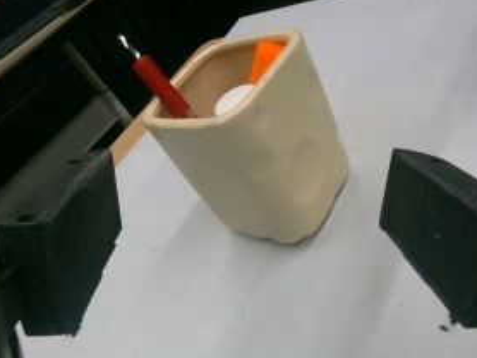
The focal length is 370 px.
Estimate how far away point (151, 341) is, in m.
0.246
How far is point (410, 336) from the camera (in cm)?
17.6
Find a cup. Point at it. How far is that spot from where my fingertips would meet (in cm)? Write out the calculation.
Where the fingertips would meet: at (248, 181), depth ~ 10.8 cm
Cup: at (254, 146), depth ~ 18.4 cm
Ahead = object depth - fingertip depth = 18.4 - 10.8 = 7.6 cm
Right of the fingertips ~ 0.6 cm
Down from the fingertips ~ -2.1 cm
Distance = sqrt(ahead**2 + right**2 + down**2) = sqrt(7.6**2 + 0.6**2 + (-2.1)**2) = 7.9 cm
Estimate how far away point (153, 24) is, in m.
2.097
